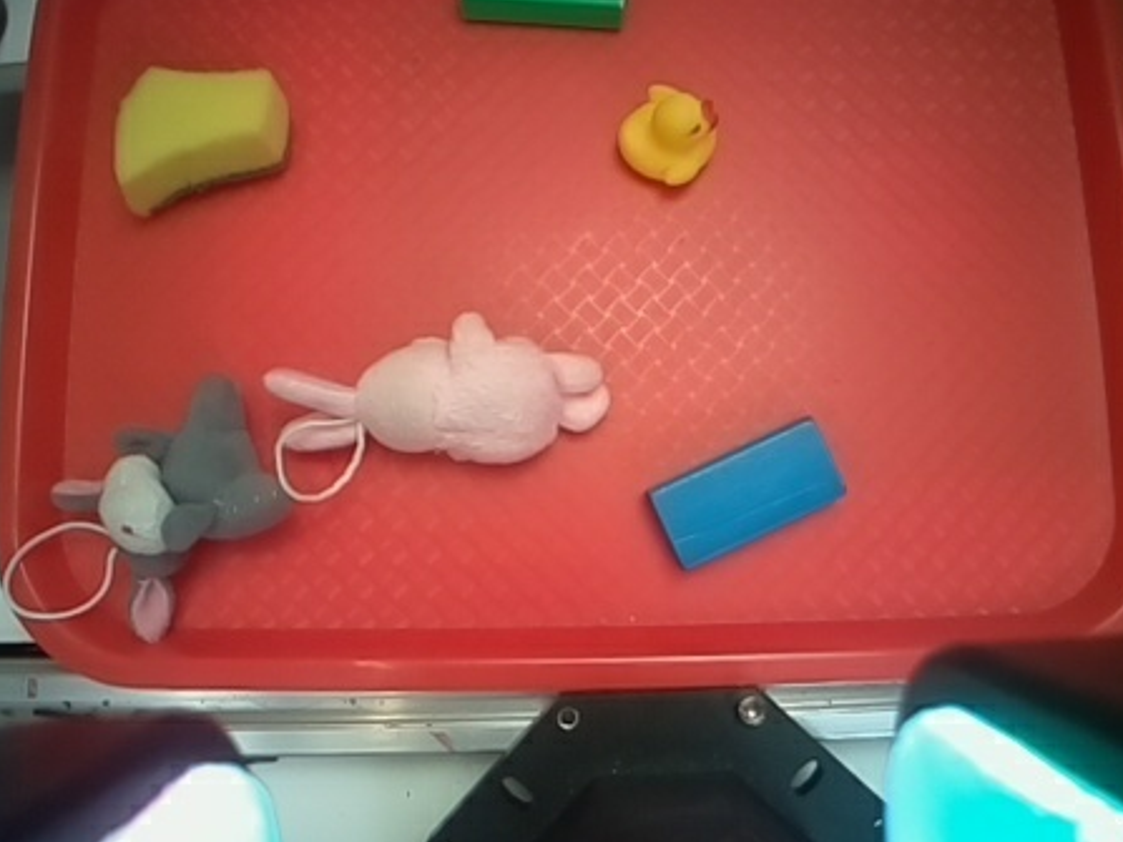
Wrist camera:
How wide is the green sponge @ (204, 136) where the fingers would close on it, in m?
Around 0.040 m.
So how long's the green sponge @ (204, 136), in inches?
Around 2.3 in.
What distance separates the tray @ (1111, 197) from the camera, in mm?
Around 294 mm.
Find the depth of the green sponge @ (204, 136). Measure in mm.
Around 273 mm.
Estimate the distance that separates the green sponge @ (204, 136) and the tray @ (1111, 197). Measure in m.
Around 0.322 m.
